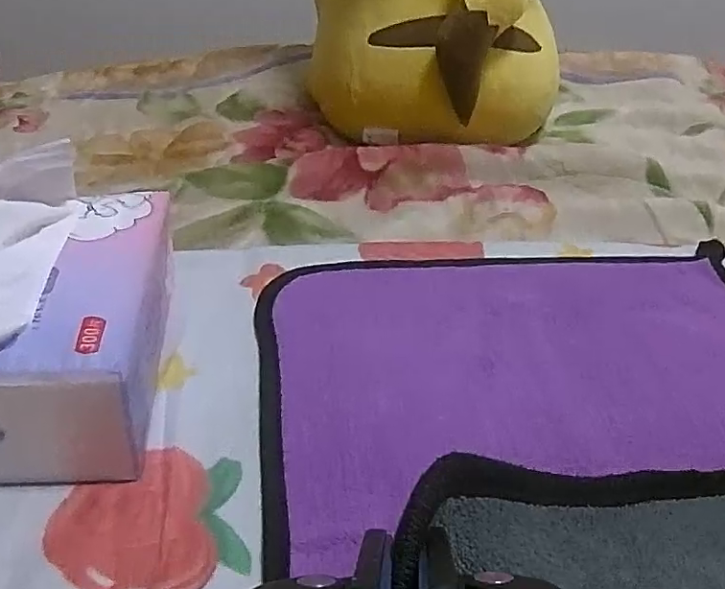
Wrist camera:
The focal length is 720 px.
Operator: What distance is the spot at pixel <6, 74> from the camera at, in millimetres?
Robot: 1484 millimetres from the camera.
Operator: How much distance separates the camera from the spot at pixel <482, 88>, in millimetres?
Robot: Close to 594 millimetres.
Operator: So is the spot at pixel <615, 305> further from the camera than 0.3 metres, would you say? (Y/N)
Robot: Y
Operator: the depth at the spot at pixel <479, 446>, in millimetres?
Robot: Close to 288 millimetres.
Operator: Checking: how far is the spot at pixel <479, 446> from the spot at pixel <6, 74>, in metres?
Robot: Somewhere around 1.606 metres.
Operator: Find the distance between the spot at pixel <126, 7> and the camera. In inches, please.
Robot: I'd estimate 57.4 inches.
